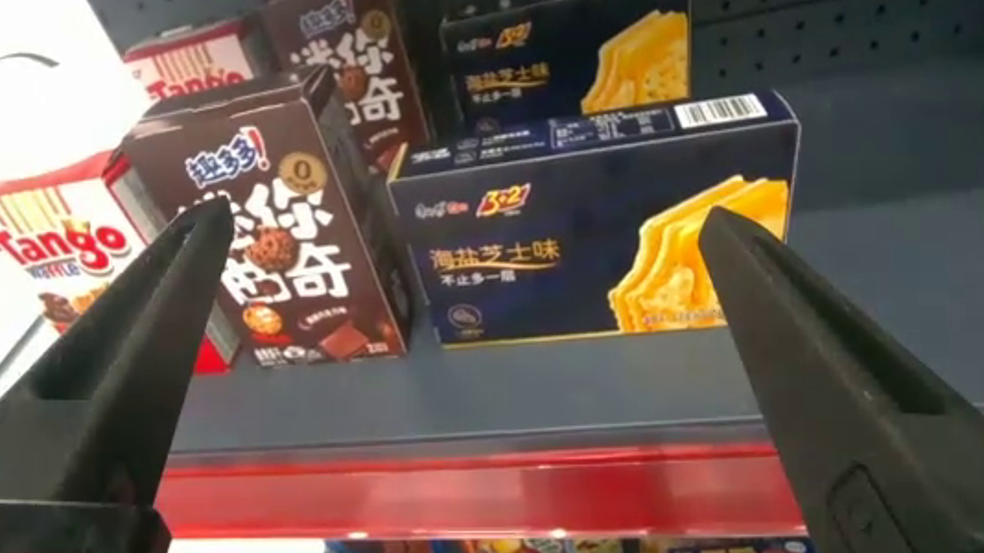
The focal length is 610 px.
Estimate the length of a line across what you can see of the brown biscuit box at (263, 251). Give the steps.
Actual span ≈ 14.3 cm
Opposite edges: (211, 91), (299, 361)
Span in pixels = √((299 - 211)² + (361 - 91)²) = 284 px
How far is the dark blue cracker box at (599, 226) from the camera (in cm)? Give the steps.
Actual span ≈ 15.7 cm
Opposite edges: (410, 250), (790, 202)
Span in pixels = √((790 - 410)² + (250 - 202)²) = 383 px
Distance = focal length × actual span / span in pixels = 610 × 15.7 / 383 = 25.0 cm
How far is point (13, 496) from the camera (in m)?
0.065
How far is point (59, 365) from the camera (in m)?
0.082
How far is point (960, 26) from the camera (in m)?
0.402
